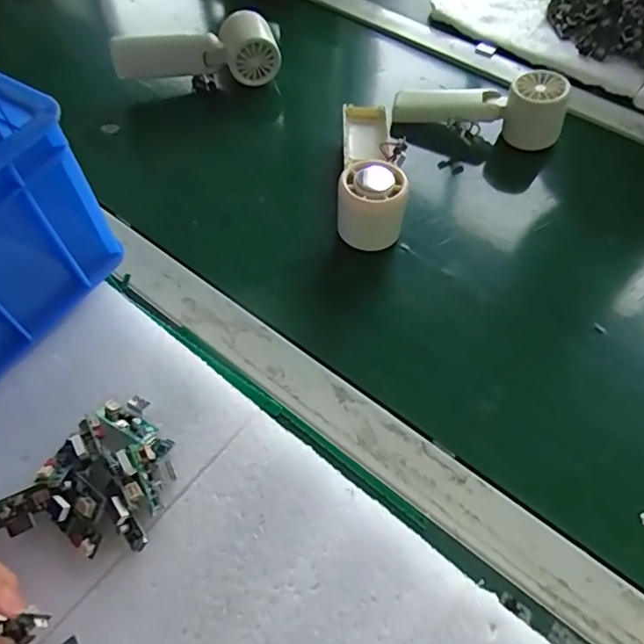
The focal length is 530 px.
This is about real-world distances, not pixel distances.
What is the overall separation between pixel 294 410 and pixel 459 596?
152mm

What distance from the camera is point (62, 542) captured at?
289mm

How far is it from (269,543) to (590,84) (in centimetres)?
57.0

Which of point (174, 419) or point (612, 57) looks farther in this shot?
point (612, 57)

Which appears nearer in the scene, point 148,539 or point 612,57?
point 148,539

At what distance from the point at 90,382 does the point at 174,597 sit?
140 millimetres

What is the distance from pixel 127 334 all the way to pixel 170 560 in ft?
0.49

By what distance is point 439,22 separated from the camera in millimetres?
634

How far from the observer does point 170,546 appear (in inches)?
11.36

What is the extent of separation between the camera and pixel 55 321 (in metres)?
0.37

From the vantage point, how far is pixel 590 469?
1.162ft

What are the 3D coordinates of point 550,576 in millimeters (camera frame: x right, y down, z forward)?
(134, 149, 308)

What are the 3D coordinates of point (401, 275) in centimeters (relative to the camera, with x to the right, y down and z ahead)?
(6.6, -3.9, 43.6)

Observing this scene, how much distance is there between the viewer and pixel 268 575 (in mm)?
281

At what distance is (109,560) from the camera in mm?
286

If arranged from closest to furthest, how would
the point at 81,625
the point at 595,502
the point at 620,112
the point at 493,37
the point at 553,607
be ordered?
1. the point at 81,625
2. the point at 553,607
3. the point at 595,502
4. the point at 620,112
5. the point at 493,37

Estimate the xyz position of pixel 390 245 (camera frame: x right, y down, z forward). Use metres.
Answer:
(0.059, -0.066, 0.450)

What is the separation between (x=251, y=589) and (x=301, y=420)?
0.11 metres

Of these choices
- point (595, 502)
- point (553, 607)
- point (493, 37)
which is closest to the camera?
point (553, 607)

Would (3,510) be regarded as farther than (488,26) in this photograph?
No

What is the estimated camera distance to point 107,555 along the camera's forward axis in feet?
0.94

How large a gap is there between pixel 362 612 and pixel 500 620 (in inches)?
2.80

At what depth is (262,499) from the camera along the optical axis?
11.86 inches
